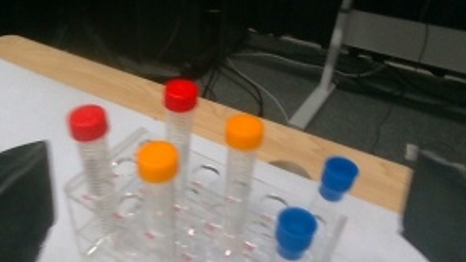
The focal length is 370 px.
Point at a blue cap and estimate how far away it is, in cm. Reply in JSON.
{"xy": [295, 232], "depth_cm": 14.7}
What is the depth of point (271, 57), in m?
2.000
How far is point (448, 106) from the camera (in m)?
1.624
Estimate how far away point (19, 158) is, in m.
0.077
